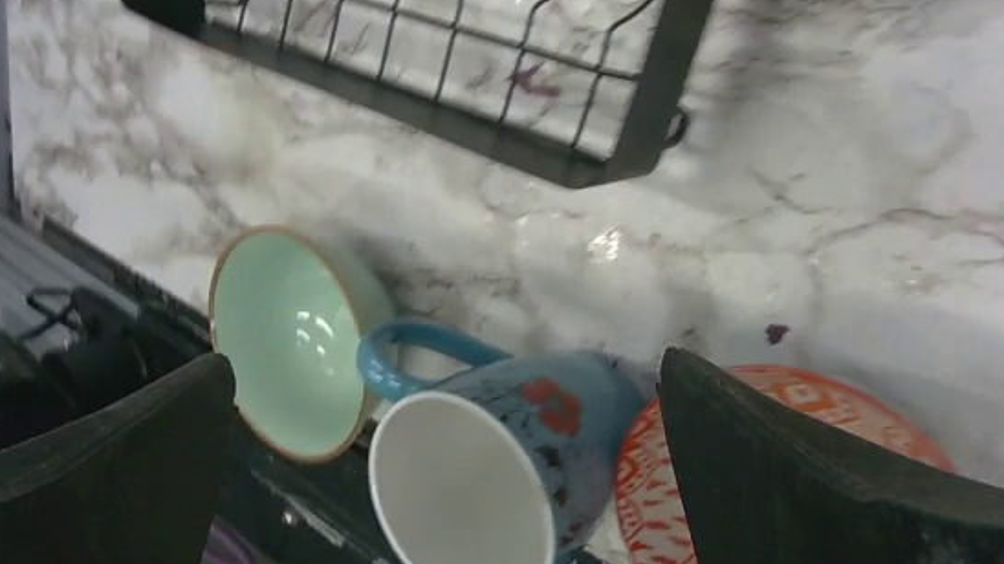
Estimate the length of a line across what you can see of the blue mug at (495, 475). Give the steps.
Real span ≈ 8.9 cm
Opposite edges: (370, 452), (608, 496)
Span in the image = √((608 − 370)² + (496 − 452)²) = 242 px
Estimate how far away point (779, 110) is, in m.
0.262
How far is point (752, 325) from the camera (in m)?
0.283
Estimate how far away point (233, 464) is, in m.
0.515
